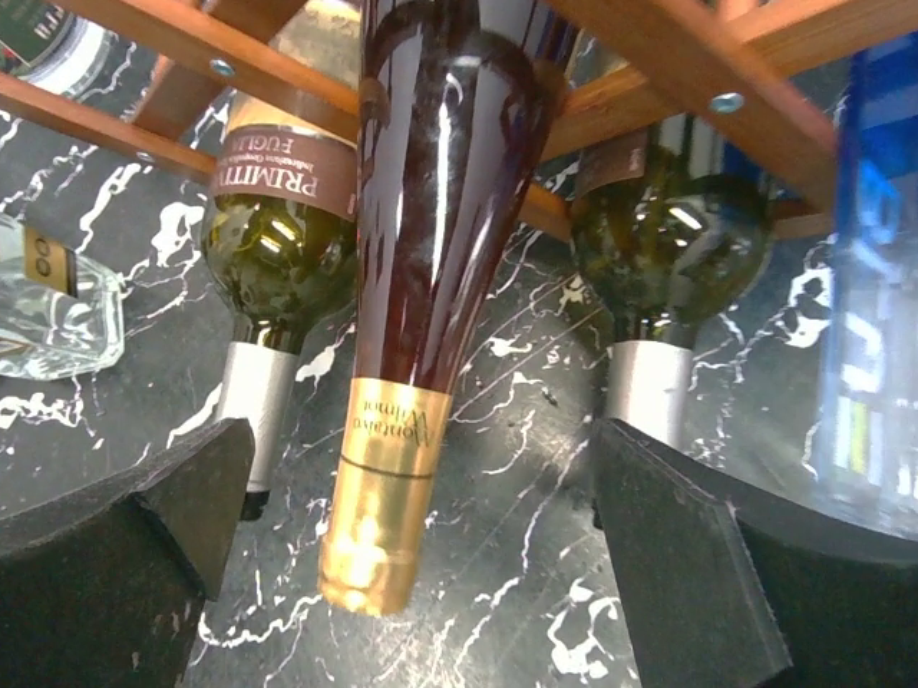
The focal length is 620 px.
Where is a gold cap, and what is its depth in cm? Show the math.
Pixel: (382, 502)
Edge pixels: (359, 613), (385, 473)
Apparent span = sqrt((385 - 359)^2 + (613 - 473)^2) = 142 px
True span ≈ 3.8 cm
Depth = focal length * true span / apparent span = 620 * 3.8 / 142 = 16.6 cm
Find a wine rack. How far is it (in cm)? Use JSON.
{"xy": [710, 58], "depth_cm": 15.2}
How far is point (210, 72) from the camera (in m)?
0.201
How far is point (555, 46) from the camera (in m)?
0.175
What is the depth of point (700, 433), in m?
0.300
